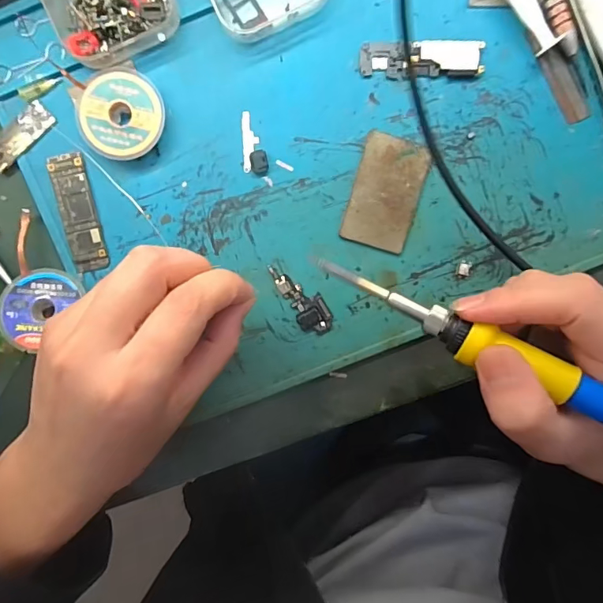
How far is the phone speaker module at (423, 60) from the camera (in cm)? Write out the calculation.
Opposite edges: (359, 62), (481, 57)
Physical size ≈ 6.6 cm
Apparent size = sqrt((481 - 359)^2 + (62 - 57)^2) = 122 px
Focal length ≈ 450 px
Depth = focal length * physical size / apparent size = 450 * 6.6 / 122 = 24.3 cm
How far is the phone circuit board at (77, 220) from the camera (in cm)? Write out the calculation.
Opposite edges: (62, 154), (93, 272)
Physical size ≈ 6.8 cm
Apparent size = sqrt((93 - 62)^2 + (272 - 154)^2) = 122 px
Depth = focal length * physical size / apparent size = 450 * 6.8 / 122 = 25.1 cm
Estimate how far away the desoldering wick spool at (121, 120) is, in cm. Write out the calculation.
Opposite edges: (120, 68), (120, 161)
Physical size ≈ 5.0 cm
Apparent size = 161 - 68 = 93 px
Depth = focal length * physical size / apparent size = 450 * 5.0 / 93 = 24.2 cm
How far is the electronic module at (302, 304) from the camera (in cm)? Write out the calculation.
Opposite edges: (276, 268), (317, 334)
Physical size ≈ 4.5 cm
Apparent size = sqrt((317 - 276)^2 + (334 - 268)^2) = 78 px
Depth = focal length * physical size / apparent size = 450 * 4.5 / 78 = 26.0 cm
